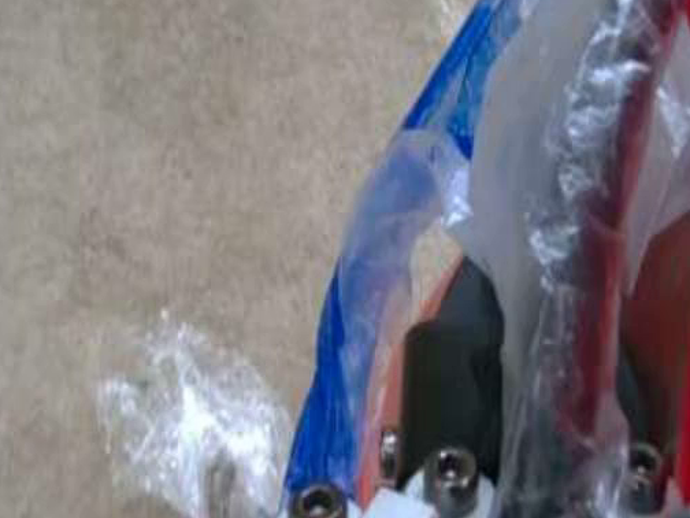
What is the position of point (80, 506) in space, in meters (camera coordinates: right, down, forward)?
(-0.169, 0.121, 0.456)

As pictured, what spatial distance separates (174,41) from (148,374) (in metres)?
0.26

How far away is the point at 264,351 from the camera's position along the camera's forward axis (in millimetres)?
529

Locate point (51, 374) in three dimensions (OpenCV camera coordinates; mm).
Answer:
(-196, 60, 485)

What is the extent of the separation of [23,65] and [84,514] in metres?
0.28

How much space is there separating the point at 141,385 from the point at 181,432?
40 mm

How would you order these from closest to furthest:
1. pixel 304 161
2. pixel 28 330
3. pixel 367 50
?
1. pixel 28 330
2. pixel 304 161
3. pixel 367 50

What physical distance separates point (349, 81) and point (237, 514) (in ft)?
1.11

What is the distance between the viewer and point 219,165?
58.5cm

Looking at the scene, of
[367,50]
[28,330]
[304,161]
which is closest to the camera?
[28,330]

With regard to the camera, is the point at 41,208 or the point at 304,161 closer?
the point at 41,208

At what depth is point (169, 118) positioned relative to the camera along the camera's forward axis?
23.28 inches

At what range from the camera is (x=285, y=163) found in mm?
602

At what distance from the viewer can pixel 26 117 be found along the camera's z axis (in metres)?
0.56

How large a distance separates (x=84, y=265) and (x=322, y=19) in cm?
29.1

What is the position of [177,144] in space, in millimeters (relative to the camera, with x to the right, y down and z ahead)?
(-134, -70, 583)

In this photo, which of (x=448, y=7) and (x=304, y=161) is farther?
(x=448, y=7)

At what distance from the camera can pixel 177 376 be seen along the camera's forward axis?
0.45 metres

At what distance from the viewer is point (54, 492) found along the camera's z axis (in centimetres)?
45.6

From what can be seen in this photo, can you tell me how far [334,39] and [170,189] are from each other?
206 mm

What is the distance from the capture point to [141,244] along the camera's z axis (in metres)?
0.54

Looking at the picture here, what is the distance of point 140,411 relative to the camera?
45.9cm
